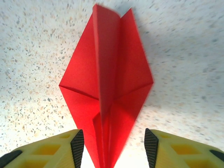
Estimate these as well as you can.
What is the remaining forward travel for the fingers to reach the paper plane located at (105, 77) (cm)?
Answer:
6.2
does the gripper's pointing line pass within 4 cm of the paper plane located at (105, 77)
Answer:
yes
